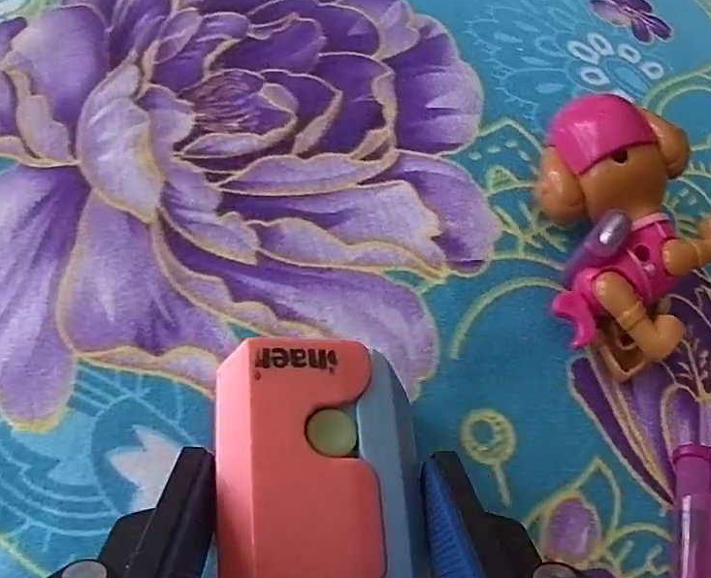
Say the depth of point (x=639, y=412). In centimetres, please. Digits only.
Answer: 14.9
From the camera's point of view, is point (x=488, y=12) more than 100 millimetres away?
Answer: yep
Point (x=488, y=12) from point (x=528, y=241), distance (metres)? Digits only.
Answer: 0.111
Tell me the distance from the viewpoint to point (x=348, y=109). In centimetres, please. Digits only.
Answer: 18.6
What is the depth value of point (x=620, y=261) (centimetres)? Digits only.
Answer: 14.6
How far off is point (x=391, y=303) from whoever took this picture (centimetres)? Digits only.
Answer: 15.3
